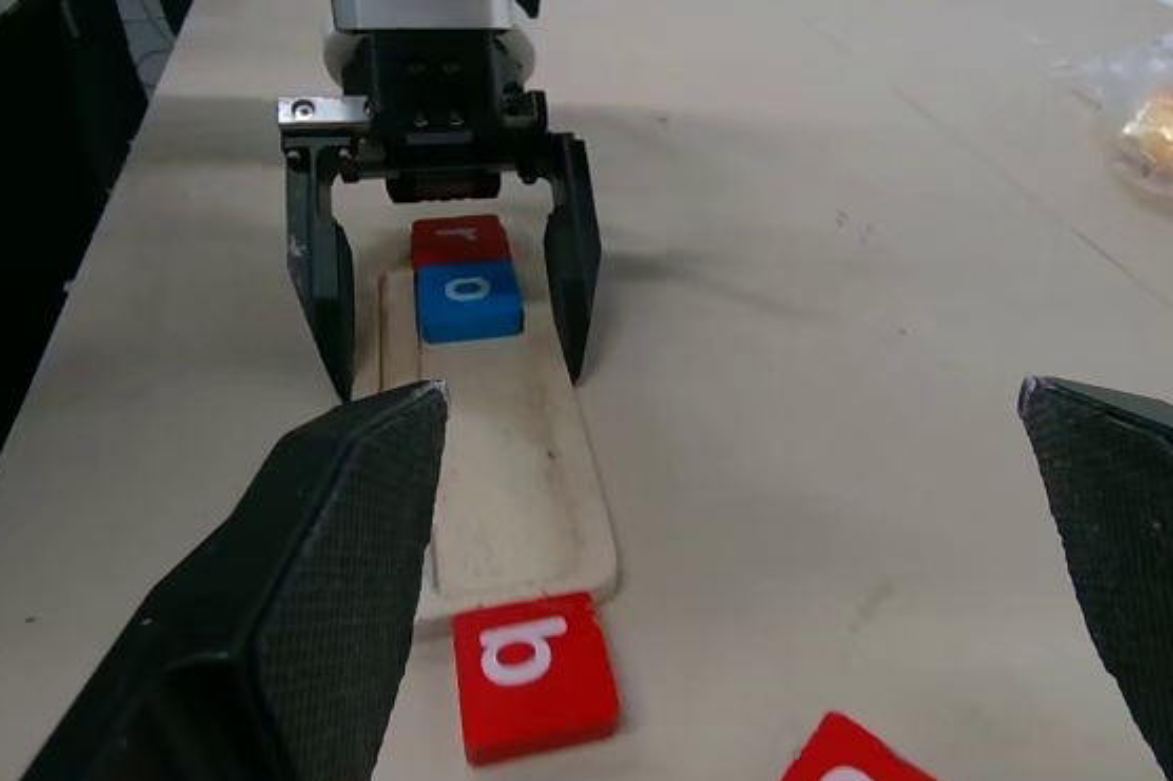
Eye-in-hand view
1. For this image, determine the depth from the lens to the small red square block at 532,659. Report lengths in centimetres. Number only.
16.7
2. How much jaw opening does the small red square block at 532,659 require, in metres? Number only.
0.030
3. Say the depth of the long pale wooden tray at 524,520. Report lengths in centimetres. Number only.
19.7
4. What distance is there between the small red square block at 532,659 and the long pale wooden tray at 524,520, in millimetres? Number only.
37
